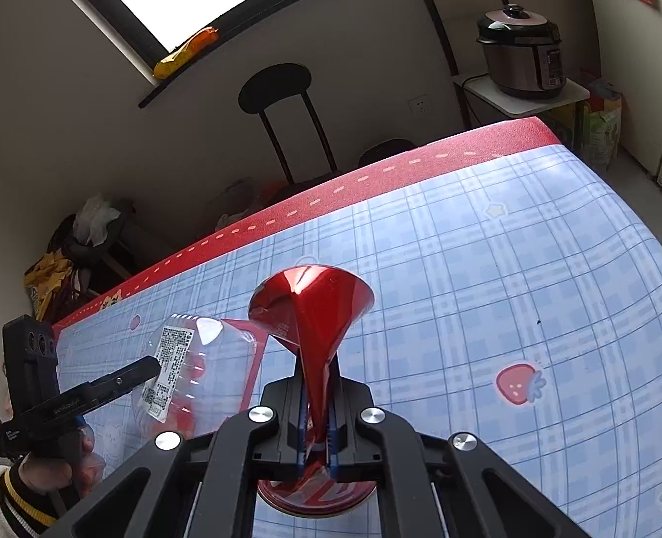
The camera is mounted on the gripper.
<question>From the camera, how far is pixel (212, 160) in cm?</question>
<answer>106.4 centimeters</answer>
<question>Where along the depth axis is pixel (298, 92), counting from the camera in cm?</question>
<answer>75.5 centimeters</answer>
<question>How far is pixel (461, 38) from me, looking through this camera in cm?</question>
<answer>80.3 centimeters</answer>
<question>Depth estimate for pixel (184, 67), please. Answer in cm.</question>
<answer>74.5 centimeters</answer>
